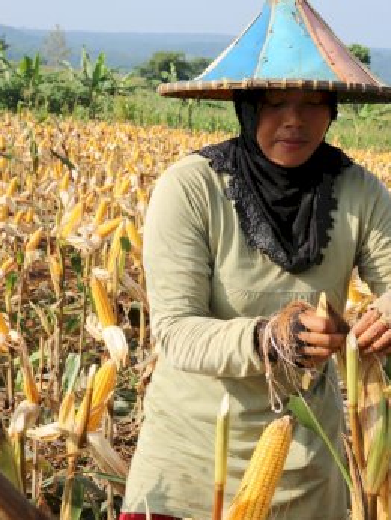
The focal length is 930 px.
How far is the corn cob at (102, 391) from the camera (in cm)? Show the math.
Opposite edges: (110, 360), (90, 431)
True size ≈ 15.4 cm
Apparent size = √((110 - 90)² + (431 - 360)²) = 74 px
Distance = focal length × true size / apparent size = 930 × 15.4 / 74 = 193.5 cm
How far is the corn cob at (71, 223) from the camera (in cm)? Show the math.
Opposite edges: (83, 203), (60, 238)
True size ≈ 20.2 cm
Apparent size = √((83 - 60)² + (238 - 203)²) = 42 px
Distance = focal length × true size / apparent size = 930 × 20.2 / 42 = 447.3 cm
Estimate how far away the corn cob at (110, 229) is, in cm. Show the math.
Opposite edges: (96, 235), (122, 219)
True size ≈ 14.7 cm
Apparent size = √((122 - 96)² + (235 - 219)²) = 31 px
Distance = focal length × true size / apparent size = 930 × 14.7 / 31 = 441.0 cm
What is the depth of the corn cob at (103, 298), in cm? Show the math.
Opposite edges: (94, 276), (109, 326)
True size ≈ 16.1 cm
Apparent size = √((109 - 94)² + (326 - 276)²) = 52 px
Distance = focal length × true size / apparent size = 930 × 16.1 / 52 = 287.9 cm
